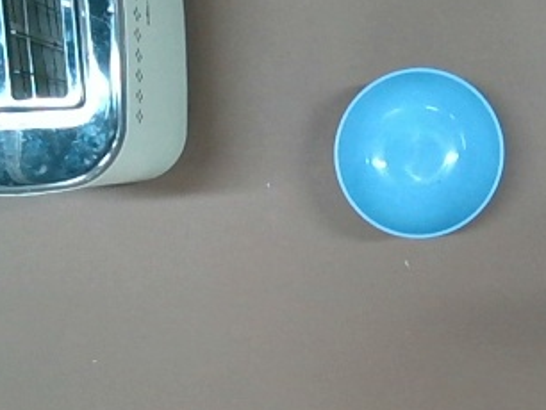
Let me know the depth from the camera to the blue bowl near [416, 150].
The camera sees the blue bowl near [416, 150] at a depth of 586 mm.
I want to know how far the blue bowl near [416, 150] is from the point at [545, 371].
Measured in 3D, the distance from the blue bowl near [416, 150] to the point at [545, 371] is 234 mm.
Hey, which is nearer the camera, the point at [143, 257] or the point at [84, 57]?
Between the point at [143, 257] and the point at [84, 57], the one more in the foreground is the point at [84, 57].
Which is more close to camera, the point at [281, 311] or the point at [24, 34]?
Of the two, the point at [281, 311] and the point at [24, 34], the one nearest the camera is the point at [24, 34].
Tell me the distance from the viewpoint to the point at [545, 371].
Along the camera's viewing axis, the point at [545, 371] is 597 mm out.
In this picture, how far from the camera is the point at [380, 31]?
Looking through the camera, the point at [380, 31] is about 600 mm away.
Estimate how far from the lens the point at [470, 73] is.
From where the picture was taken, the point at [470, 73] is about 592 mm away.
